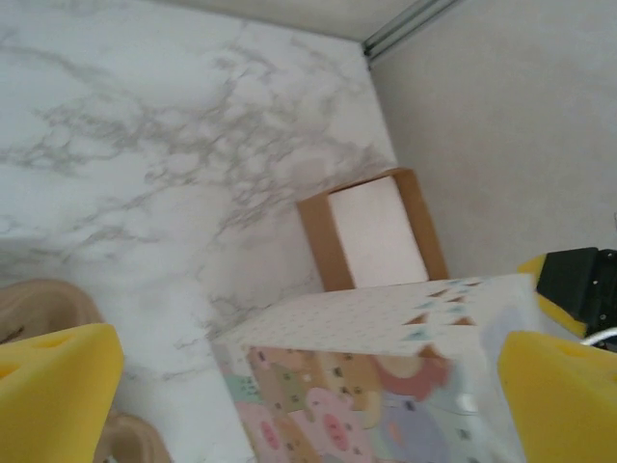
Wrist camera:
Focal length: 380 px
- Depth to point (259, 94), please. [m] Roughly is fine.
- 0.49 meters
- Point (164, 227) and point (500, 92): which of them is farther from the lens?
- point (500, 92)
- distance from point (164, 227) to point (553, 378)? [m] Roughly is fine.
- 0.35 meters
- Quick one: point (553, 378) nearer the lens than point (35, 21)?
- yep
- Looking at this photo, what's the depth of point (297, 212)? [m] Roughly is fine.
- 0.49 meters
- How far is point (481, 338) from where the picture was taken? [m] Roughly is fine.
- 0.19 meters
